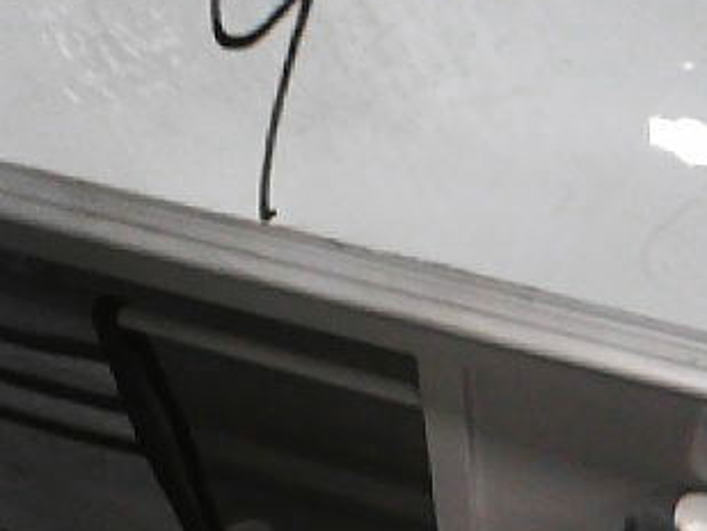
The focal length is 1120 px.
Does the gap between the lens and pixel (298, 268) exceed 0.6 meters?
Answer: no
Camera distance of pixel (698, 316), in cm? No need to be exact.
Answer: 32 centimeters
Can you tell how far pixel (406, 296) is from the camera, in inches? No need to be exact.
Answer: 14 inches
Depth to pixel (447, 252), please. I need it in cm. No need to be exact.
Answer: 35 centimeters
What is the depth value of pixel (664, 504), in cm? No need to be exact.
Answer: 46 centimeters
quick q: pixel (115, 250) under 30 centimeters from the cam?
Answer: no
